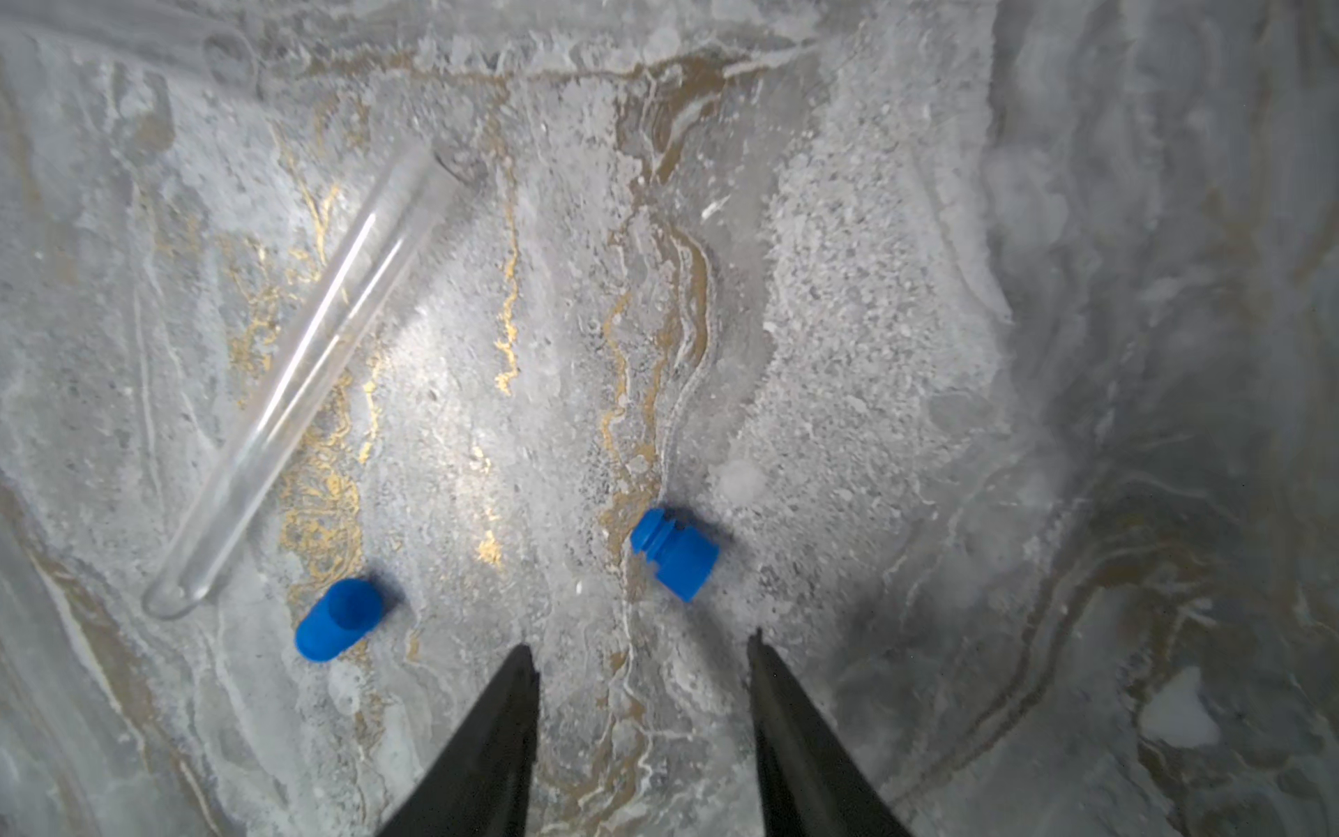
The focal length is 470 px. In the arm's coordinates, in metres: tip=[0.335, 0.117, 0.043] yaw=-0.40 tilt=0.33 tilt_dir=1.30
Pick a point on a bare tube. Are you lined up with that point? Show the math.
Bare tube: at (415, 187)
Where the gripper would land: (657, 585)
Gap right in the picture ≈ -0.065 m
Gap up in the picture ≈ 0.100 m
Picture right, in the arm's axes = (cos(yaw), sin(yaw)) = (cos(-0.40), sin(-0.40)) = (0.921, -0.389)
Picture up, in the arm's axes = (-sin(yaw), cos(yaw)) = (0.389, 0.921)
Move = gap right · picture right + gap up · picture up = -0.065 · (0.921, -0.389) + 0.100 · (0.389, 0.921) = (-0.021, 0.117) m
Goal = tip + move = (0.335, 0.117) + (-0.021, 0.117) = (0.314, 0.234) m
Distance to move = √((-0.021)² + 0.117²) = 0.119 m
Lined up (within 0.02 m)? 0.119 ≥ 0.02, so no
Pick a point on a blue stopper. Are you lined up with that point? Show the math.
Blue stopper: at (346, 614)
Where the gripper would land: (657, 585)
Gap right in the picture ≈ -0.086 m
Gap up in the picture ≈ -0.007 m
Picture right, in the arm's axes = (cos(yaw), sin(yaw)) = (cos(-0.40), sin(-0.40)) = (0.921, -0.389)
Picture up, in the arm's axes = (-sin(yaw), cos(yaw)) = (0.389, 0.921)
Move = gap right · picture right + gap up · picture up = -0.086 · (0.921, -0.389) + (-0.007) · (0.389, 0.921) = (-0.082, 0.027) m
Goal = tip + move = (0.335, 0.117) + (-0.082, 0.027) = (0.253, 0.144) m
Distance to move = √((-0.082)² + 0.027²) = 0.086 m
Lined up (within 0.02 m)? 0.086 ≥ 0.02, so no
